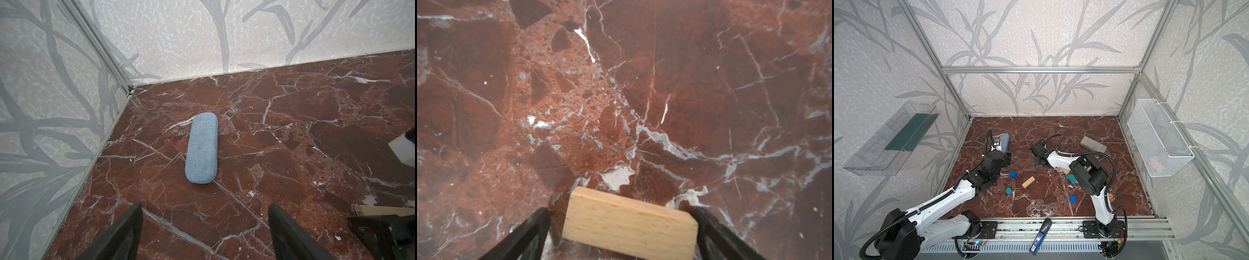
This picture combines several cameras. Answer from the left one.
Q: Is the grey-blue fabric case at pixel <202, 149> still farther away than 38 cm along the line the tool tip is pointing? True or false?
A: false
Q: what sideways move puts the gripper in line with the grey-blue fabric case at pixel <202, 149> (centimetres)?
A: left 0.6 cm
